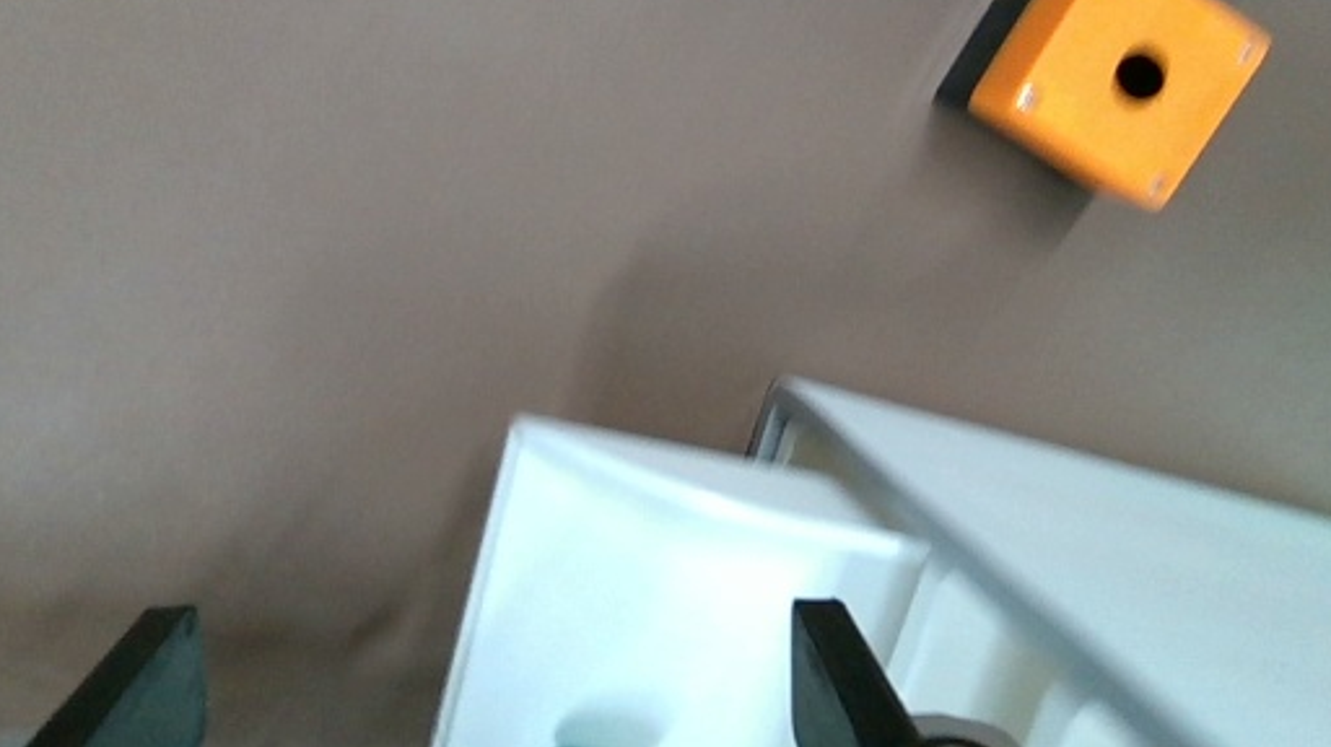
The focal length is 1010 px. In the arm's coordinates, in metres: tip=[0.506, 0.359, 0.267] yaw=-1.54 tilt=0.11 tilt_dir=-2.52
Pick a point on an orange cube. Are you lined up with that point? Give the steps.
Orange cube: pixel (1119, 68)
Spot straight below the gripper: (491, 268)
Gap right in the image ≈ 0.242 m
Gap up in the image ≈ 0.081 m
Image right, in the arm's axes = (cos(yaw), sin(yaw)) = (cos(-1.54), sin(-1.54)) = (0.031, -1.000)
Image up, in the arm's axes = (-sin(yaw), cos(yaw)) = (1.000, 0.031)
Move = gap right × image right + gap up × image up = 0.242 × (0.031, -1.000) + 0.081 × (1.000, 0.031) = (0.089, -0.239) m
Target = tip + move = (0.506, 0.359) + (0.089, -0.239) = (0.595, 0.120) m
Distance to move = √(0.089² + (-0.239)²) = 0.255 m
Lined up (within 0.02 m)? 0.255 ≥ 0.02, so no
